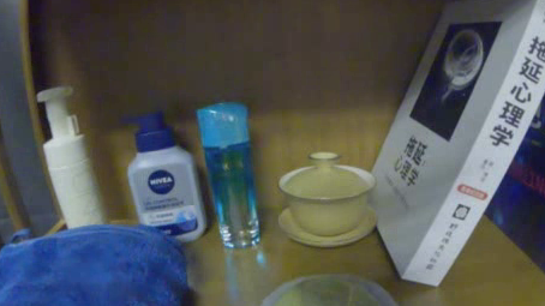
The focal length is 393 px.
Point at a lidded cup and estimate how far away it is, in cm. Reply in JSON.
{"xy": [327, 197], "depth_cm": 30.9}
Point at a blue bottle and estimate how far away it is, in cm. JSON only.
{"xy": [227, 172], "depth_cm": 31.4}
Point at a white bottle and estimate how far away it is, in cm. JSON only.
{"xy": [165, 184], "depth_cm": 32.7}
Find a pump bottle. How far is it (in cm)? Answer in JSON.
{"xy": [71, 160], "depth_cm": 30.2}
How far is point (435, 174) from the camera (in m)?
0.275
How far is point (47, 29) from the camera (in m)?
0.294
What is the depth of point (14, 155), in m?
0.282
